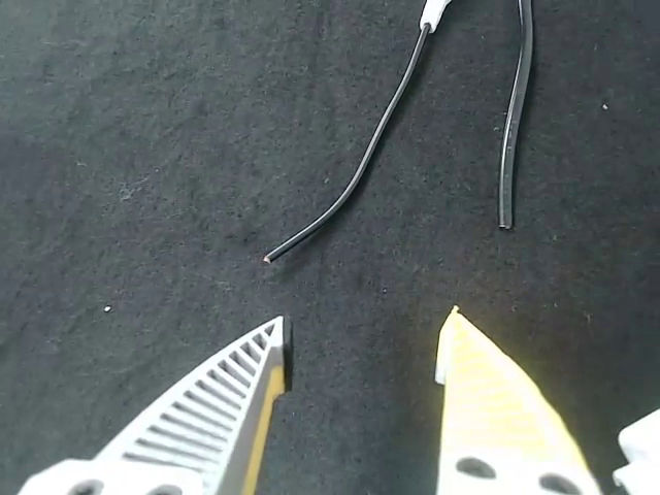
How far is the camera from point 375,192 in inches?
7.50

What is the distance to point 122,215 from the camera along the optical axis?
20.8 centimetres

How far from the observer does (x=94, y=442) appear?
17.7cm

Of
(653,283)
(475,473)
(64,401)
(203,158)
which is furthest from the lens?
(203,158)

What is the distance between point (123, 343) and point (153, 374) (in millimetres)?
19

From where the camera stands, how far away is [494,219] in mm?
178

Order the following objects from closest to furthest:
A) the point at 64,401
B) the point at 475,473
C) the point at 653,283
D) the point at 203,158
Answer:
the point at 475,473 < the point at 653,283 < the point at 64,401 < the point at 203,158

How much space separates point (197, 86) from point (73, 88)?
6.8 centimetres

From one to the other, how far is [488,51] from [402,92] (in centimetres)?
4.1

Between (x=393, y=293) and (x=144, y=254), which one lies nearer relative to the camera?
(x=393, y=293)

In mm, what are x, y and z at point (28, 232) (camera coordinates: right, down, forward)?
(-132, -4, 214)

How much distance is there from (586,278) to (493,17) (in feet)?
0.396

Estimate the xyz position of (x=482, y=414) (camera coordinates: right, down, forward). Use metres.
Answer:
(0.032, 0.034, 0.094)

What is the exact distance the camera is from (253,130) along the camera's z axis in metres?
0.211

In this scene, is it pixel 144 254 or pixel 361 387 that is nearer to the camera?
pixel 361 387

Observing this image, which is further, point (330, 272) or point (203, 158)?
point (203, 158)

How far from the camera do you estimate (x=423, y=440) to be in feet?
0.518

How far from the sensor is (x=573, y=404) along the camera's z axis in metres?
0.154

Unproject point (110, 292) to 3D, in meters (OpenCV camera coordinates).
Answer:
(-0.087, 0.021, 0.197)

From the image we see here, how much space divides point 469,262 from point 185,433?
12.1cm

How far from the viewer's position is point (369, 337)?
0.172m

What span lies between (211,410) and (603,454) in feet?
0.419

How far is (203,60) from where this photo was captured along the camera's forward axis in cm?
22.9
